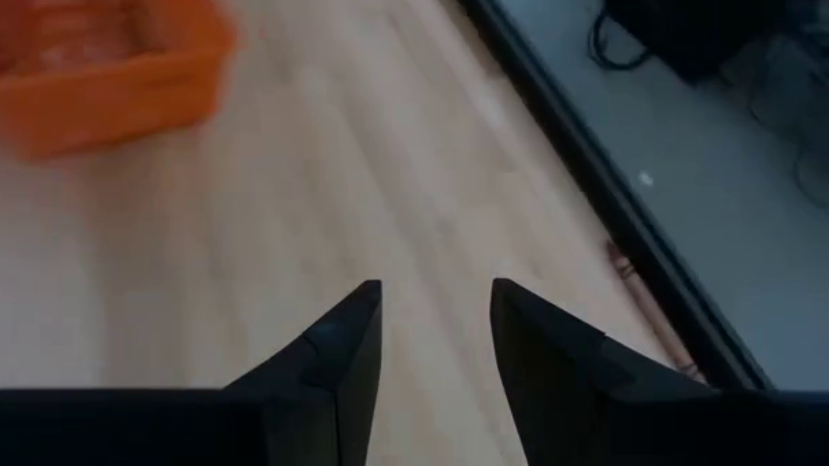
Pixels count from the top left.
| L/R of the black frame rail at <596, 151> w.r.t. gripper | Right |
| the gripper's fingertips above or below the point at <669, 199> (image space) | Below |
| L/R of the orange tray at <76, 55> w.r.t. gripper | Left |
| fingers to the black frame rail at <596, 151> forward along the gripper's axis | 19 cm |
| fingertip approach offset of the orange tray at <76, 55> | 15 cm |
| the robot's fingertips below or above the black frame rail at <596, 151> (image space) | Below |
